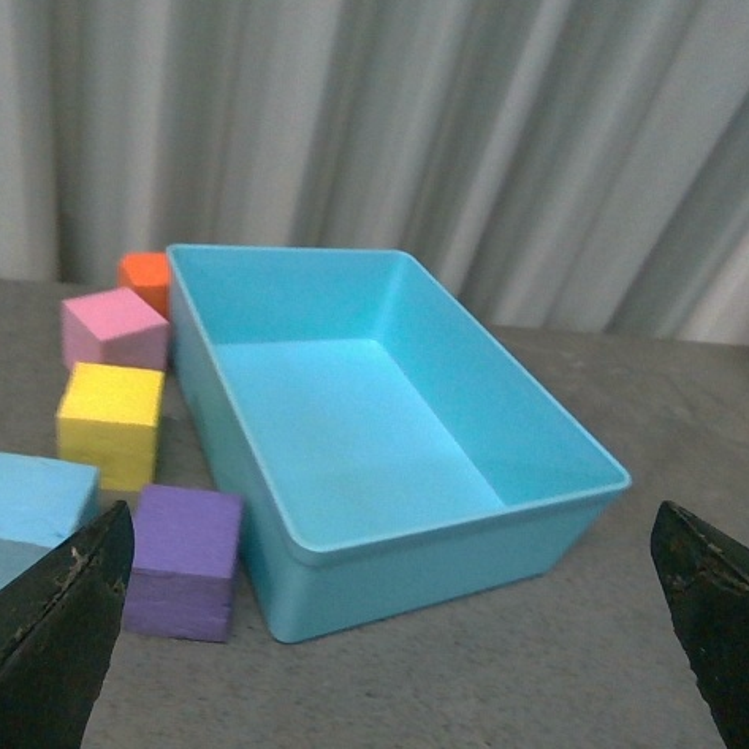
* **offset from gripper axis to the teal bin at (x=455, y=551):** 6.4 centimetres right, 19.8 centimetres down
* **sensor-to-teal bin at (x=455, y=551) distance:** 36.1 centimetres
